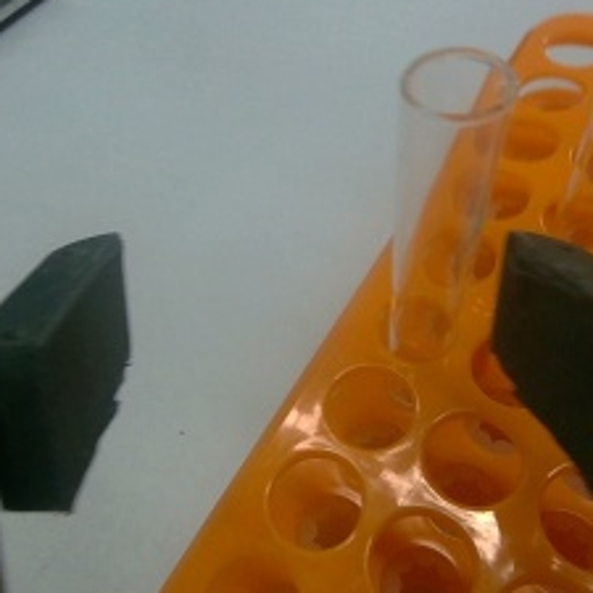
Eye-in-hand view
<question>Do you know how wide the test tube at (459,85) is? Report lengths in millimeters.</question>
<answer>15 millimeters.</answer>
